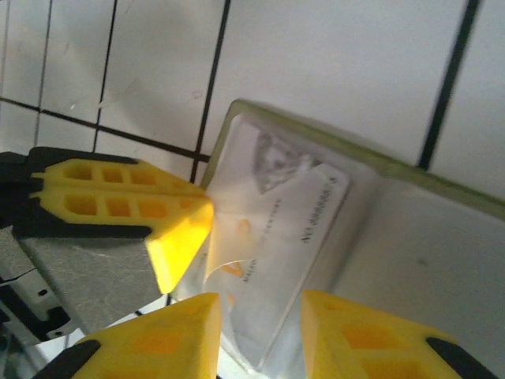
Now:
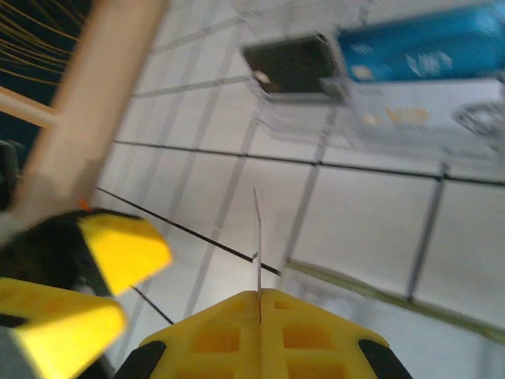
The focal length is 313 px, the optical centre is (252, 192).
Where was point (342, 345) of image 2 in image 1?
on the gripper
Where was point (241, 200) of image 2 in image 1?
[125, 48]
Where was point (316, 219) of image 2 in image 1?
[244, 49]
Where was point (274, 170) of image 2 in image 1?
out of view
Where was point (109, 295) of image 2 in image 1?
out of view
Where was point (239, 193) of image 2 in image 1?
[122, 37]
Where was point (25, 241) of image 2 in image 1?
moved
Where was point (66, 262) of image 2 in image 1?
out of view
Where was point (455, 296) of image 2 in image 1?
out of view
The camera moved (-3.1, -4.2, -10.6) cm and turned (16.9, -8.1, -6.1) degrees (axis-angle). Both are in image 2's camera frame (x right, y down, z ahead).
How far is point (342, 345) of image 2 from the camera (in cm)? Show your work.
Match in image 1: it moves with the camera, so can't triangulate
Depth ≈ 6.0 cm
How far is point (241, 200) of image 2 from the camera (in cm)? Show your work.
Match in image 1: (125, 48)
Lens distortion: small
Without the rotation = (125, 48) rotated by (-16.9, 8.1, 6.1) degrees = (192, 144)
Parallax in y = 144 - 200 = -56 px
Pixels from centre = 144 - 192 = -48 px
Depth = (focal length * move down - pixels from centre * move ahead) / parallax = (313 * (-4.2) - (-48) * (-10.6)) / (-56) = (-1314.6 - 508.8) / (-56) = -1823.4 / (-56) = 32.6 cm
